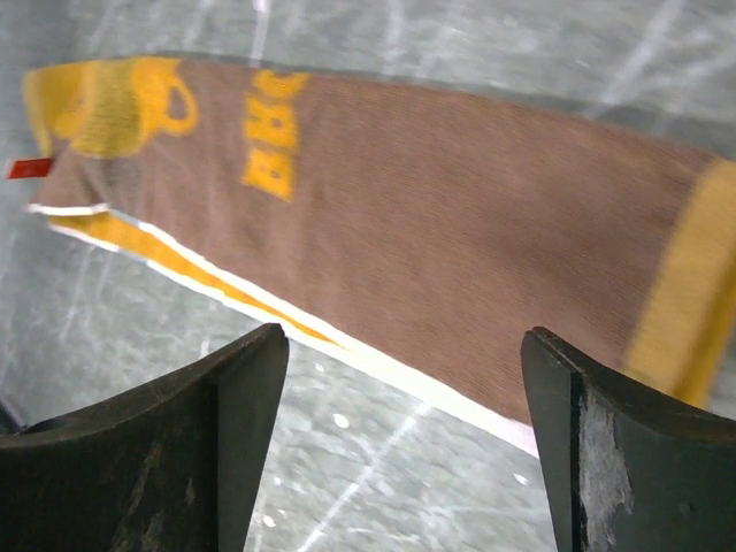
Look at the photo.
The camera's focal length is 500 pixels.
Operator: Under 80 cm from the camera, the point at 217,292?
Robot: yes
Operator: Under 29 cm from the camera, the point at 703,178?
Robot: yes
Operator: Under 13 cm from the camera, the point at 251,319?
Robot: no
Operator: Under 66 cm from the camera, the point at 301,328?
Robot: yes
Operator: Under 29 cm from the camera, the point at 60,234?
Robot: no
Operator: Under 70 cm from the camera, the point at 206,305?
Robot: yes
